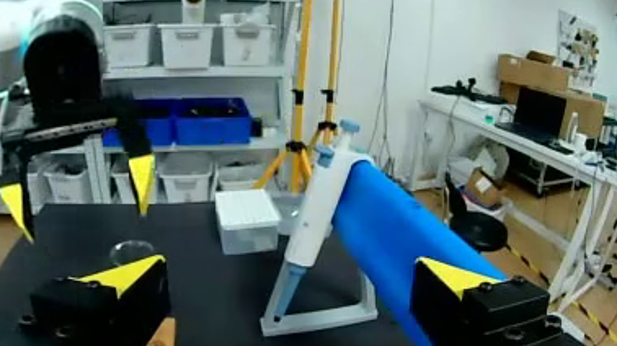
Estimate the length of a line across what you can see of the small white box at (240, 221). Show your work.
Actual span ≈ 10.8 cm
Edge pixels: (217, 224), (279, 218)
Apparent span = √((279 - 217)² + (224 - 218)²) = 62 px
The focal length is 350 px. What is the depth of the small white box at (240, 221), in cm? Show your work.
Depth = focal length × actual span / apparent span = 350 × 10.8 / 62 = 61.0 cm
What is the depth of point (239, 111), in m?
2.089
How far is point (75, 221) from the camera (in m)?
0.623
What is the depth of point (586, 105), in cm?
217.6
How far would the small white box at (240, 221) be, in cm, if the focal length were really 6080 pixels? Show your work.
Depth = focal length × actual span / apparent span = 6080 × 10.8 / 62 = 1059.1 cm
